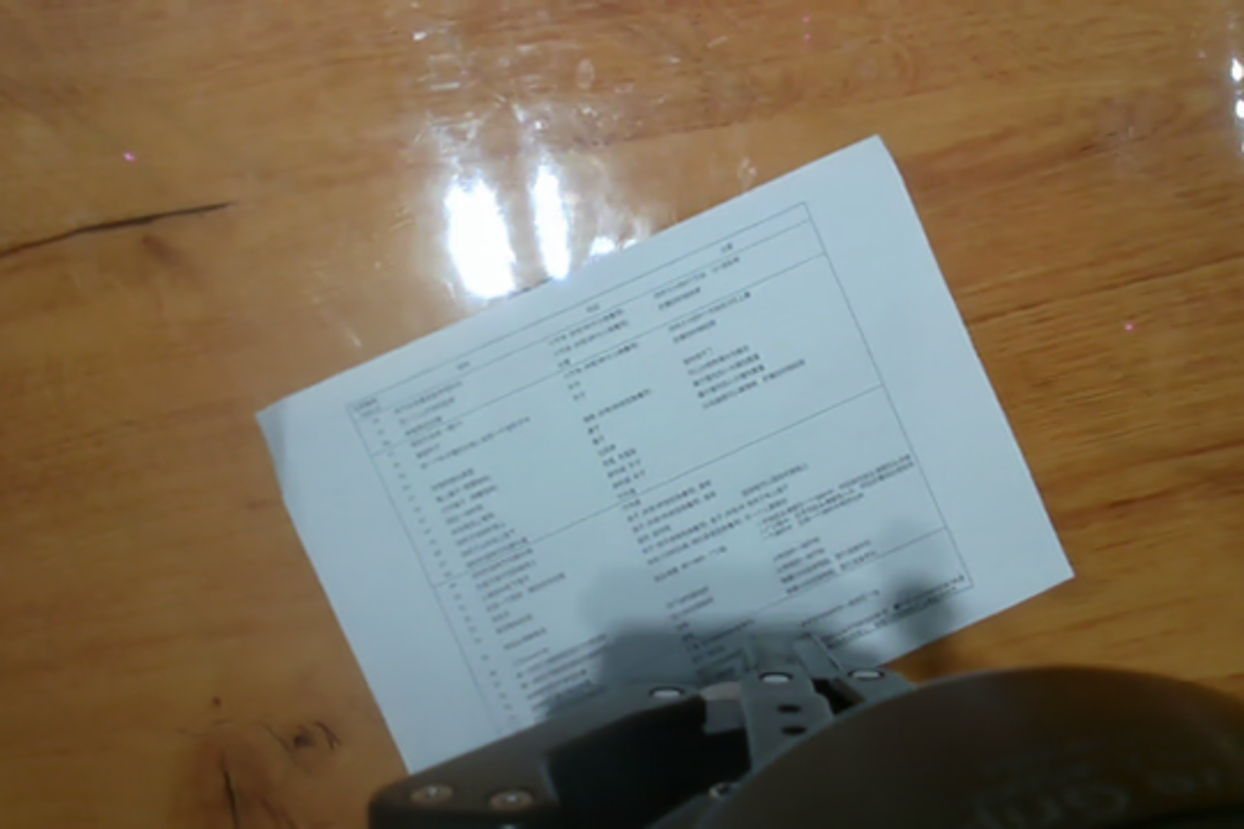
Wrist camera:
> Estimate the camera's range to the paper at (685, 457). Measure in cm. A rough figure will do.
45 centimeters
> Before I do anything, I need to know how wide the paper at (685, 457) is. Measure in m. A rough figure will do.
0.18 meters
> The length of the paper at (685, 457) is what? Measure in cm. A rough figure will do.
30 centimeters
